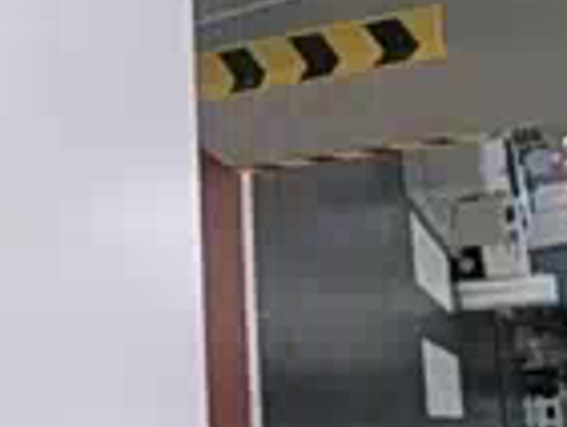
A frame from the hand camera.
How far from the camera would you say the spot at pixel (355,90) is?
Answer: 2.36 meters
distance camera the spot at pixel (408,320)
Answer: 6.11 meters
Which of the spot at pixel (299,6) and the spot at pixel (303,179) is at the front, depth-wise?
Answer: The spot at pixel (299,6)
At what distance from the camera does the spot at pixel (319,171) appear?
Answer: 4.36 meters
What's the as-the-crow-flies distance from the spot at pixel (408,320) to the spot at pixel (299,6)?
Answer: 4.19 meters
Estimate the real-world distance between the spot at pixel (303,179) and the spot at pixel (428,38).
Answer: 1.96 meters
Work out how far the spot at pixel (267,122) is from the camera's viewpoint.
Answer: 2.56 meters
